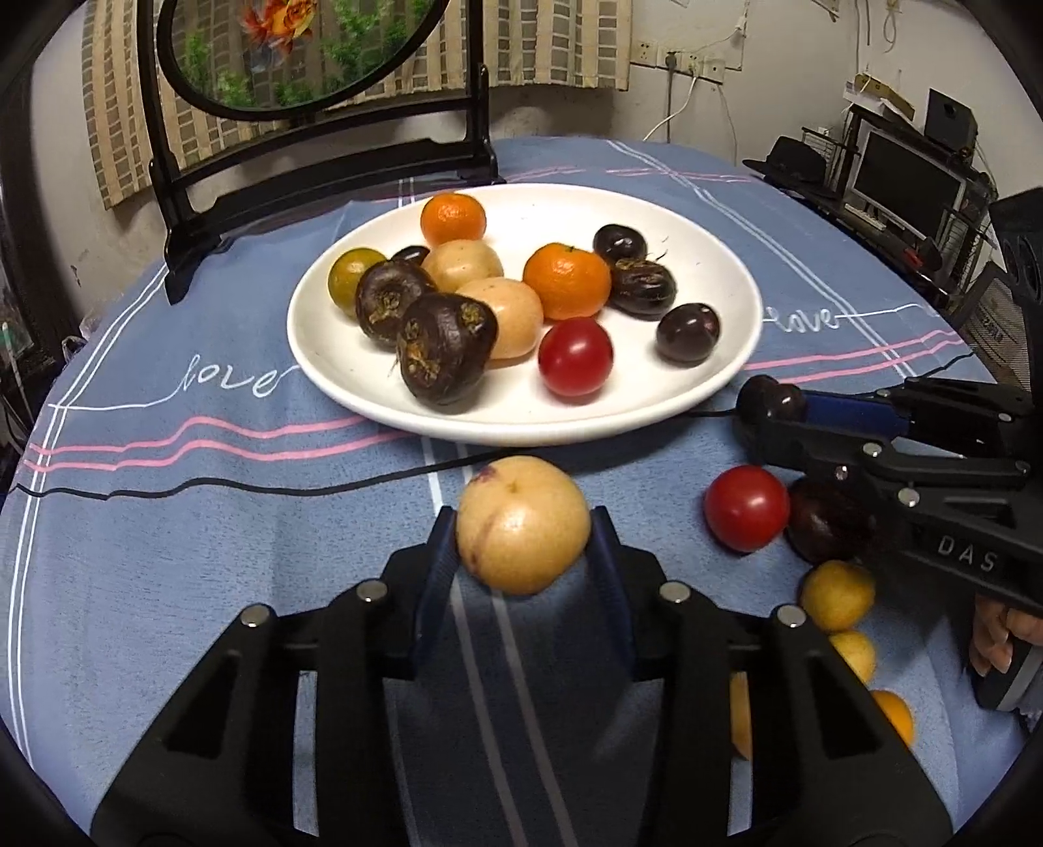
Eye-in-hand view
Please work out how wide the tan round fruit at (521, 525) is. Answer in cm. 4 centimetres
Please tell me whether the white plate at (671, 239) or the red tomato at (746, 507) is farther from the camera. the white plate
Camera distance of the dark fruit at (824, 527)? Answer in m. 0.11 metres
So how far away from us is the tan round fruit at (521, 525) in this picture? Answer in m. 0.11 metres
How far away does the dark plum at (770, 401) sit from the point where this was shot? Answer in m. 0.13 metres
